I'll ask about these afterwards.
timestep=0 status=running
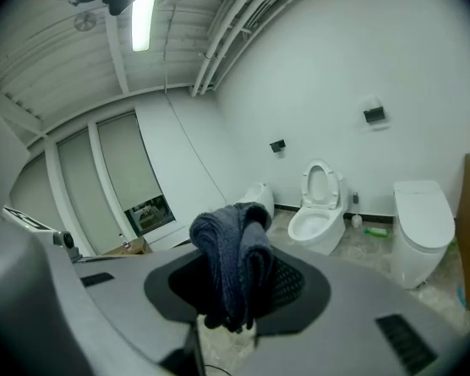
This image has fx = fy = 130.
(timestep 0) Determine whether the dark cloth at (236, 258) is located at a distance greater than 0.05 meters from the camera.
Yes.
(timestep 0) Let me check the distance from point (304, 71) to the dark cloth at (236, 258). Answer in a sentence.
My estimate is 1.65 meters.
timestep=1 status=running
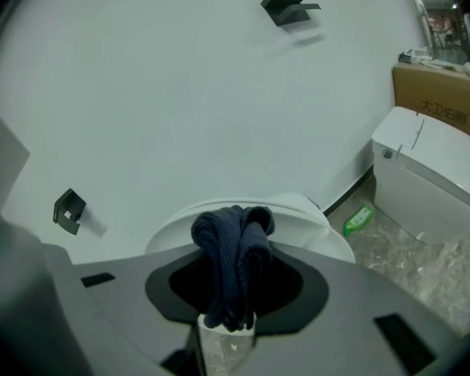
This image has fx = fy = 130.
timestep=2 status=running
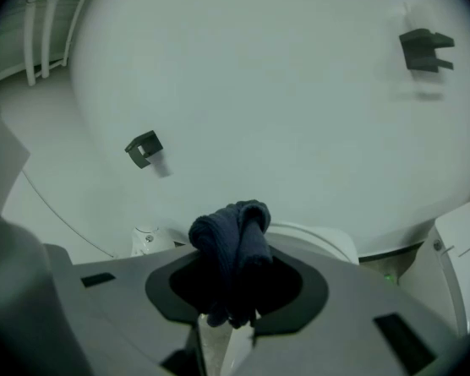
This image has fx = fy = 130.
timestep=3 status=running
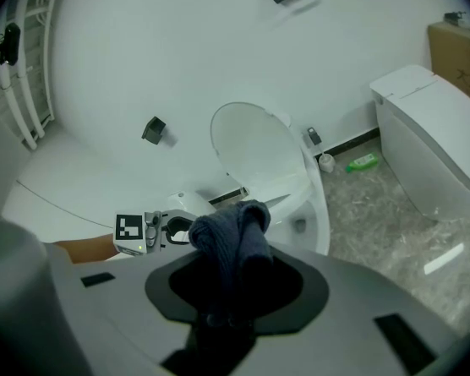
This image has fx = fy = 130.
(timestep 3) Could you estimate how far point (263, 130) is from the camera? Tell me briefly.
Close to 0.44 meters.
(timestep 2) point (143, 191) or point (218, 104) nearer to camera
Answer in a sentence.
It looks like point (218, 104) is nearer.
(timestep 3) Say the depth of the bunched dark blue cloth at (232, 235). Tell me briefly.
Approximately 0.09 meters.
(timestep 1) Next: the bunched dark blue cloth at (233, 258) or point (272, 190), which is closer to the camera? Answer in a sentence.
The bunched dark blue cloth at (233, 258) sits closer.
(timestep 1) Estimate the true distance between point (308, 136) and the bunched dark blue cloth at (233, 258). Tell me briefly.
Looks like 0.51 meters.
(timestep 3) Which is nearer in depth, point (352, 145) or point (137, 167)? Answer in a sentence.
Point (352, 145) is closer.
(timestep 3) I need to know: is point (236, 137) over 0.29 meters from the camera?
Yes.
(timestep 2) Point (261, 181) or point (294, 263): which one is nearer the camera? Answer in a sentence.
Point (294, 263) is in front.
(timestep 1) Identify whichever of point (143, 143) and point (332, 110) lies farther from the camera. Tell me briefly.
Point (332, 110), by depth.
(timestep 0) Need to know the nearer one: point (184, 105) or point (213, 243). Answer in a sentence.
I'd say point (213, 243).
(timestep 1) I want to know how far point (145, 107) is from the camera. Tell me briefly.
Maybe 0.28 meters.
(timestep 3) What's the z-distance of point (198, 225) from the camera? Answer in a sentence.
Point (198, 225) sits about 0.09 meters away.
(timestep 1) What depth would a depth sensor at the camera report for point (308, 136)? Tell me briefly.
0.43 meters, roughly.
